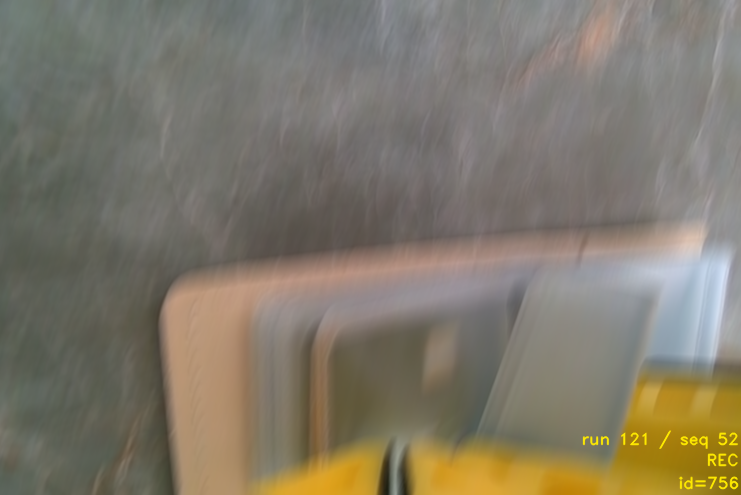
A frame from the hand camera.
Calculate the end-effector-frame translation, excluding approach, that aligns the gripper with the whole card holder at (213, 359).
left by 31 mm / up by 22 mm

